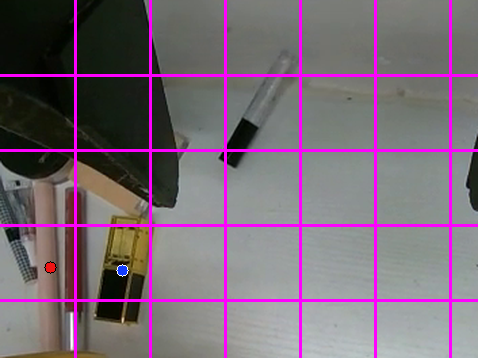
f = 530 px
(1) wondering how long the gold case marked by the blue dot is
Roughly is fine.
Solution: 3 in
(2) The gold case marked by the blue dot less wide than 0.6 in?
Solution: No
